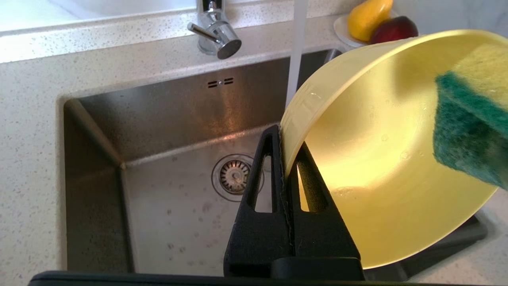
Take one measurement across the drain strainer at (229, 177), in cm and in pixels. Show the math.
Physical size ≈ 10.0 cm
Opposite edges: (224, 198), (236, 154)
Size in the image = √((236 − 224)² + (198 − 154)²) = 46 px
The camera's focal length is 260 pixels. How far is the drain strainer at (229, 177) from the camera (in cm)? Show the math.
Distance = focal length × physical size / size in the image = 260 × 10.0 / 46 = 56.5 cm
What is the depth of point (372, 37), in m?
0.474
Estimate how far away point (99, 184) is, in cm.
41.1
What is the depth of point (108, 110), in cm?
42.0
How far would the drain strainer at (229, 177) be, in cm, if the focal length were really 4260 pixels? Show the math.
Distance = focal length × physical size / size in the image = 4260 × 10.0 / 46 = 926.1 cm
